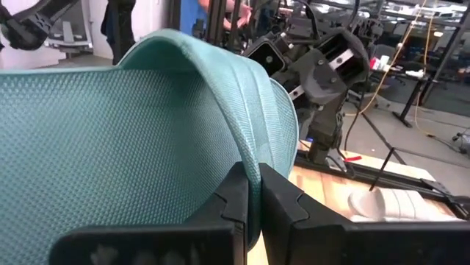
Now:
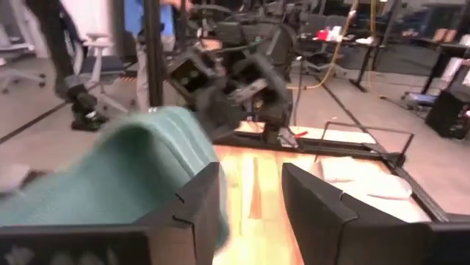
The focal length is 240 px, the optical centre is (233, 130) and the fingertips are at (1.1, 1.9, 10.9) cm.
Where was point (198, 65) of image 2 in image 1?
[274, 49]
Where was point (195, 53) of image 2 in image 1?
[270, 40]
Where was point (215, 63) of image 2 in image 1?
[288, 51]
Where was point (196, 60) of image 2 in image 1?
[272, 45]
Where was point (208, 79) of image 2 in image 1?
[283, 64]
